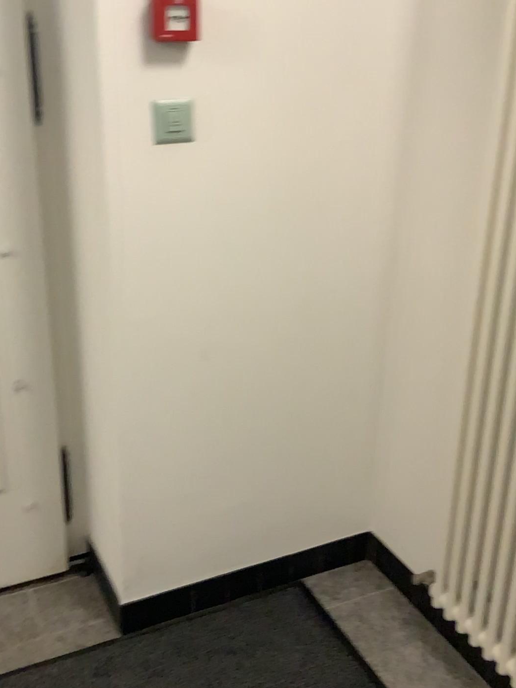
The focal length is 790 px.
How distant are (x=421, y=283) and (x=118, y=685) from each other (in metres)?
1.21

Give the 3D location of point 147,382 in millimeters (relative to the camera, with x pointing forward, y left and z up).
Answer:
(1850, 259, -90)

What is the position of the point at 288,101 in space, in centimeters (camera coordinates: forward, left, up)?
(176, -7, 55)

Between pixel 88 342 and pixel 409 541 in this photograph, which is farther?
pixel 409 541

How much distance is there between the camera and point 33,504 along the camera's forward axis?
7.06 feet

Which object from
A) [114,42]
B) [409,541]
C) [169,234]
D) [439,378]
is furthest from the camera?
[409,541]

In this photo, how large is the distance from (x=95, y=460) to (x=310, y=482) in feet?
1.93

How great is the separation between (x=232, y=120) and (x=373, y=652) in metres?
1.34

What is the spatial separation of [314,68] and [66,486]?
1.31 m

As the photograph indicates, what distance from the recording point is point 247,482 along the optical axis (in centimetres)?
209

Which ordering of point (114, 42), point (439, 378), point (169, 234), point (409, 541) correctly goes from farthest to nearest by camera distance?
point (409, 541) → point (439, 378) → point (169, 234) → point (114, 42)

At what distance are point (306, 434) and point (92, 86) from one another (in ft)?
3.40

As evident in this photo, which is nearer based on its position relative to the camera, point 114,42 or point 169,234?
point 114,42

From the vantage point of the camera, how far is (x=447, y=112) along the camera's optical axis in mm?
1763

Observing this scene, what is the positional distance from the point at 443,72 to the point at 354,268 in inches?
20.3

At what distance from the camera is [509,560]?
1660 millimetres

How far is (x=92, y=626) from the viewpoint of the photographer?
2079 millimetres

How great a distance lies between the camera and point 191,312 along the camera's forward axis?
1839 millimetres

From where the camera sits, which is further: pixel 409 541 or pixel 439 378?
pixel 409 541

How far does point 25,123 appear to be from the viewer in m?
1.79

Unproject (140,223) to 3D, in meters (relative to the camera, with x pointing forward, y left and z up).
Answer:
(1.71, 0.26, 0.26)

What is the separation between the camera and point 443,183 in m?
1.81

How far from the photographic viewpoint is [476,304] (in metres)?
1.64
